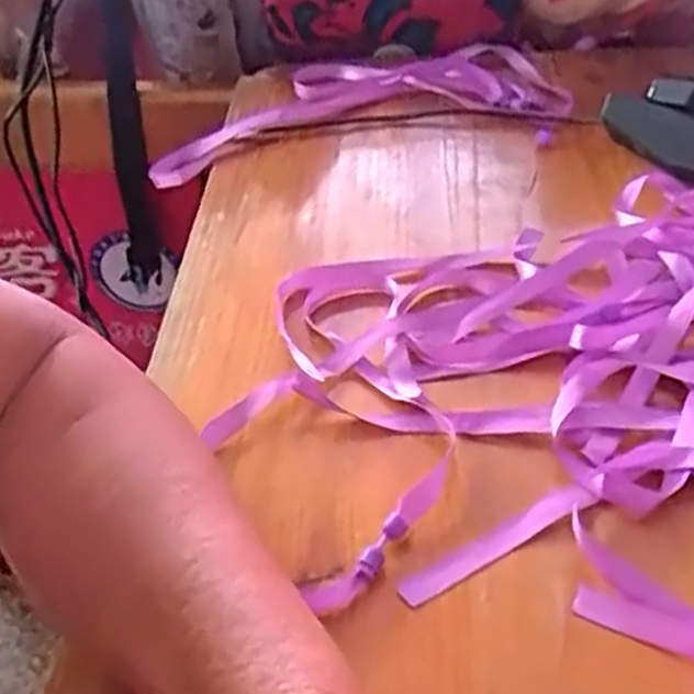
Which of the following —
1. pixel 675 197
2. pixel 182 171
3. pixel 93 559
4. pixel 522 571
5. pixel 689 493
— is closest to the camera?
pixel 93 559

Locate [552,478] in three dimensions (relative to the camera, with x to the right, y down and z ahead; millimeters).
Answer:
(77, 49, 329)

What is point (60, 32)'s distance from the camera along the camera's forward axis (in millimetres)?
670

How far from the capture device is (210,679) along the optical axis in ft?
0.705

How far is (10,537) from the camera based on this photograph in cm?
29.0

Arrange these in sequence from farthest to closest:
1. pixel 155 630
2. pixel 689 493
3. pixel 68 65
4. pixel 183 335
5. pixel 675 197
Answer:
pixel 68 65, pixel 675 197, pixel 183 335, pixel 689 493, pixel 155 630

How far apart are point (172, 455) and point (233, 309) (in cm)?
16.0

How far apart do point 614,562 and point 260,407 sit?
153 mm

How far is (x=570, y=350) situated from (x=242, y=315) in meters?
0.155

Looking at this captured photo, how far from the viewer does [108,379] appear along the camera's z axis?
0.305 m

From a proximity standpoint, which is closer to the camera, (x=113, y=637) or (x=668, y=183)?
(x=113, y=637)

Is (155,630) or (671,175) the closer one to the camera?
(155,630)

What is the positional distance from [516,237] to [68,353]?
0.786 ft

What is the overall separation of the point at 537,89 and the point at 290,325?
0.279 metres

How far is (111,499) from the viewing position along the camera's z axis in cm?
26.9

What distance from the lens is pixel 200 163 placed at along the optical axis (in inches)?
22.45

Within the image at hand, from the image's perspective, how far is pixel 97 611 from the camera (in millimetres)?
255

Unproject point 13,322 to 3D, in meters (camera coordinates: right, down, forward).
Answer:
(-0.115, -0.008, 0.305)

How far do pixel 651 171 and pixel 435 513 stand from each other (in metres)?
0.259

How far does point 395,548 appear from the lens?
12.38 inches

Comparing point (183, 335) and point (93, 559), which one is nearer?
point (93, 559)

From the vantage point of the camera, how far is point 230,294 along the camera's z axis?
44.3 cm

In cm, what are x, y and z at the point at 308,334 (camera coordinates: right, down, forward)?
(-1.8, -0.6, 41.0)
